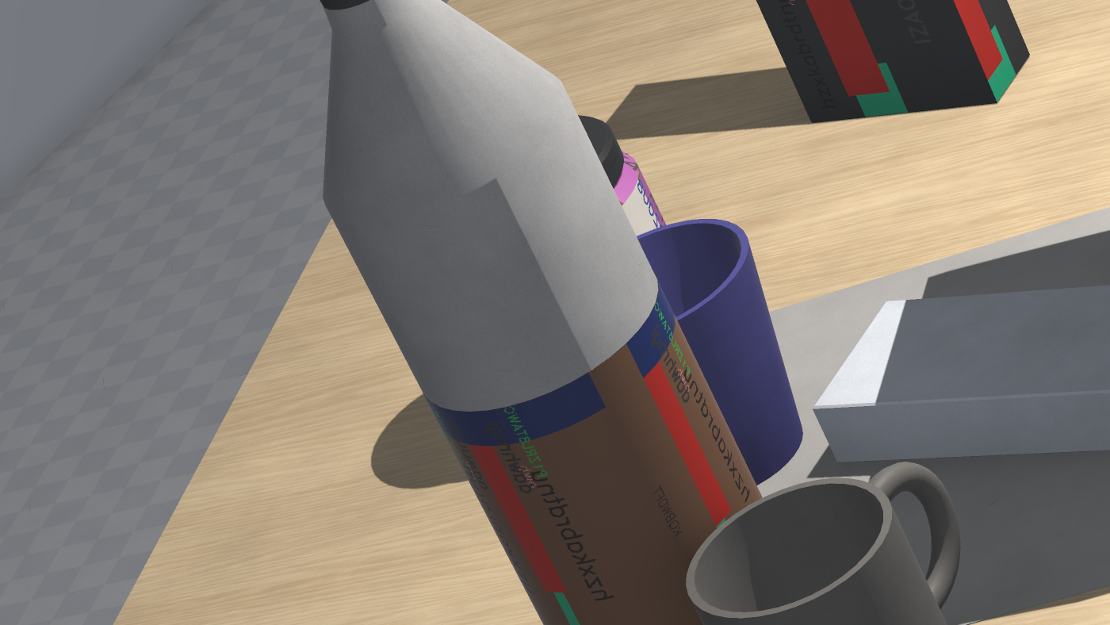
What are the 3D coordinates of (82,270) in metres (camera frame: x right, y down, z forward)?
(-0.458, -0.040, 4.019)

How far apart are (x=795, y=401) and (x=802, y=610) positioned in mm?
282

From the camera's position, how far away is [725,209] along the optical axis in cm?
177.1

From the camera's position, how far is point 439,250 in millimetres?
1336

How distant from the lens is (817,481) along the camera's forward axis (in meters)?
1.393

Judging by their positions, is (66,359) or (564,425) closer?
(564,425)

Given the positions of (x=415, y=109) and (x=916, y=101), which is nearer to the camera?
(x=415, y=109)

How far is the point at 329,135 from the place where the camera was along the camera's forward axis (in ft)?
4.440

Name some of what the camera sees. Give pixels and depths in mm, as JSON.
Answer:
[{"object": "mug", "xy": [825, 546], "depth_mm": 1405}]

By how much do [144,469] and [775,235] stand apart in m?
1.937

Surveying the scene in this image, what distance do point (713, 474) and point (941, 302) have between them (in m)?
0.203

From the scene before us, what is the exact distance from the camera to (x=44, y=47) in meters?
4.300

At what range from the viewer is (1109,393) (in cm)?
146.9

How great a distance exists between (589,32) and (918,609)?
675 millimetres

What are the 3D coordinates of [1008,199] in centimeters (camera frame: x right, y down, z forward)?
(18.3, -4.6, 167.5)

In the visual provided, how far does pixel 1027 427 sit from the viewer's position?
1499 millimetres

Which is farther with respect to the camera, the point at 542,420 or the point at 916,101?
the point at 916,101

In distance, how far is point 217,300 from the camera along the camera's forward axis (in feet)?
12.583
